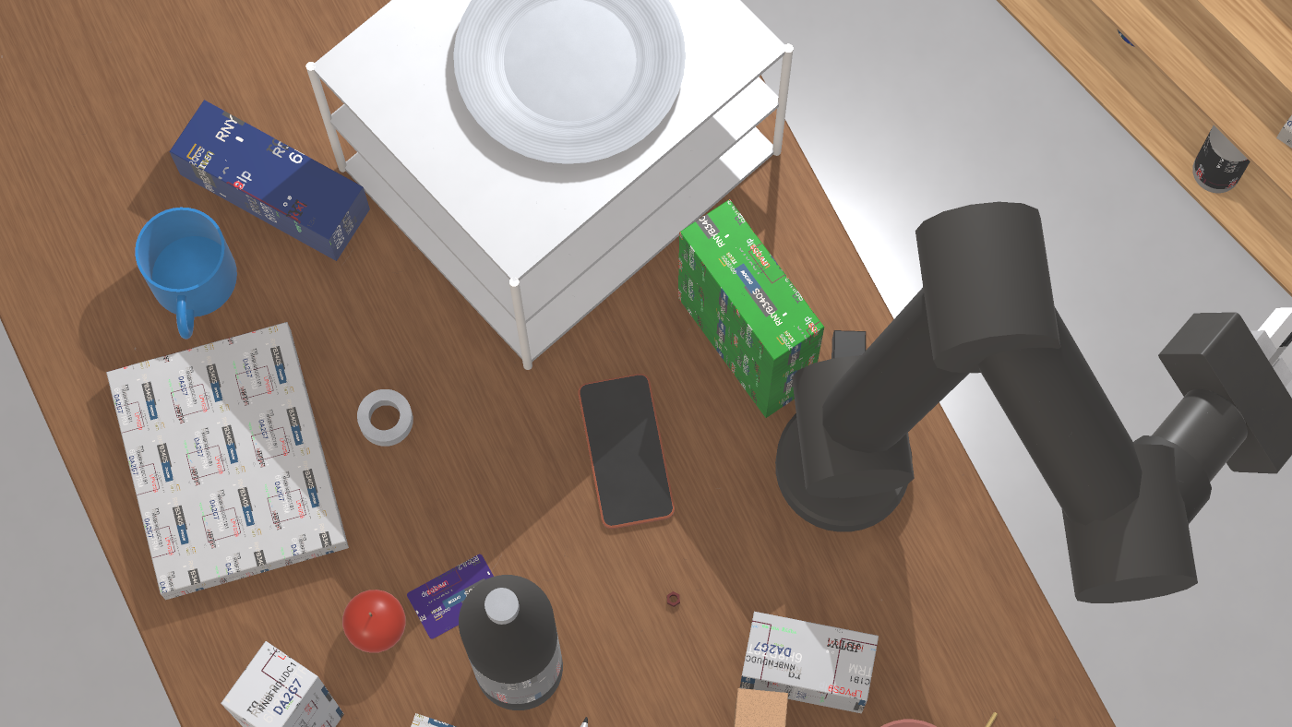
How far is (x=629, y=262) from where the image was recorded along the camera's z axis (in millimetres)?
2800

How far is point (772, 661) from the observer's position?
8.564ft

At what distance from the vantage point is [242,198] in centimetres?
278.8

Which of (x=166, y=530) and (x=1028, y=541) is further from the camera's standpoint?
(x=1028, y=541)

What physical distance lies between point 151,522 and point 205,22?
56.1 cm

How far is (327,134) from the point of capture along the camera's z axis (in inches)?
112.31

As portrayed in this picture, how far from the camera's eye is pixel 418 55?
258.2 centimetres

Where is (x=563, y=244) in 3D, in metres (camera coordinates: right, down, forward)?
(-0.082, -0.118, 2.666)

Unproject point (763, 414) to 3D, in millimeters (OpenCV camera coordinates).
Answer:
(121, 53, 2758)

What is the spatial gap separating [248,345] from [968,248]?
2.910 ft

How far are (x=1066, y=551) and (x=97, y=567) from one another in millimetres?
1229

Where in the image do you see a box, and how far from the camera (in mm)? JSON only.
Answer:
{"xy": [269, 180], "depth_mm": 2764}

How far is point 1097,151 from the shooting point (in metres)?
3.560

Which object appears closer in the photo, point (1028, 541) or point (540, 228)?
point (540, 228)

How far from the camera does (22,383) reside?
3.475 meters

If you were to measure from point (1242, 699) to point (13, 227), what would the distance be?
1.606 metres

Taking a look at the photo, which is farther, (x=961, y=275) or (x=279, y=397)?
(x=279, y=397)

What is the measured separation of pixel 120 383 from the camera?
274.2cm
